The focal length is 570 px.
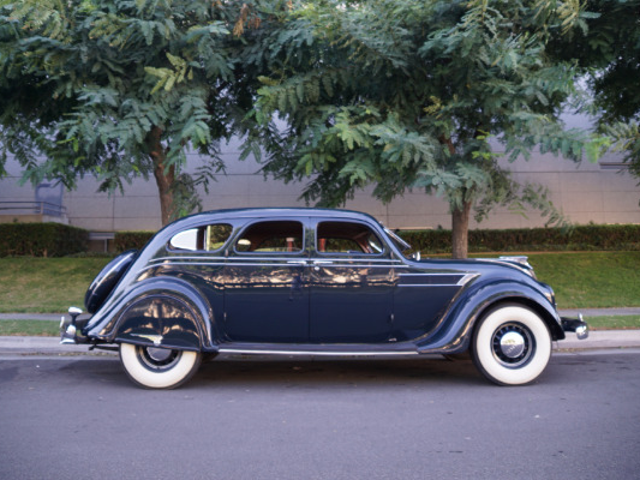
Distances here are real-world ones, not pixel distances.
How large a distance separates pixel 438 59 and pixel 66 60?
5.93 m

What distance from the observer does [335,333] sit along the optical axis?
5.69 m

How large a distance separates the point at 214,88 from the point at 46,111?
3226mm

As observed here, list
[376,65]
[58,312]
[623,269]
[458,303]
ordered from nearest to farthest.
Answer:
[458,303], [376,65], [58,312], [623,269]

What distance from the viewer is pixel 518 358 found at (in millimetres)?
5813

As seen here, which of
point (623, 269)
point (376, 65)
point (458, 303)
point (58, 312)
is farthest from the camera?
point (623, 269)

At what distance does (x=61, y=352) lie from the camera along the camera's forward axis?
25.1ft

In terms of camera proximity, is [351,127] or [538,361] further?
[351,127]

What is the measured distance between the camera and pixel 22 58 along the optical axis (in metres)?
9.12

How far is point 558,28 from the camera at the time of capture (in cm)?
978

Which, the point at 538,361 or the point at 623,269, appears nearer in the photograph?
the point at 538,361

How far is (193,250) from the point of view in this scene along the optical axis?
5.86m

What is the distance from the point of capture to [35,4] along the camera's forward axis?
806 cm

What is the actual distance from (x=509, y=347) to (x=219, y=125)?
7129mm

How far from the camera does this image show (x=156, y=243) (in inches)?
232

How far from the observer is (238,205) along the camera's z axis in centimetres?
1913

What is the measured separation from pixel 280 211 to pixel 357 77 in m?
4.25

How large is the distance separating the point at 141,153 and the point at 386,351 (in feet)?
19.8

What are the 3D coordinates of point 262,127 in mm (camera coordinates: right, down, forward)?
(-991, -1928, 9771)

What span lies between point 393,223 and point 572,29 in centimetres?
1014

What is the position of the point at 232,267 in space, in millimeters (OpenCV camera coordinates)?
(-884, 273, 5728)

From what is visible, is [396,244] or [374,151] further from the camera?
[374,151]

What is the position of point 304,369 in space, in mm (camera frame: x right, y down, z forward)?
(-186, 1536, 6772)
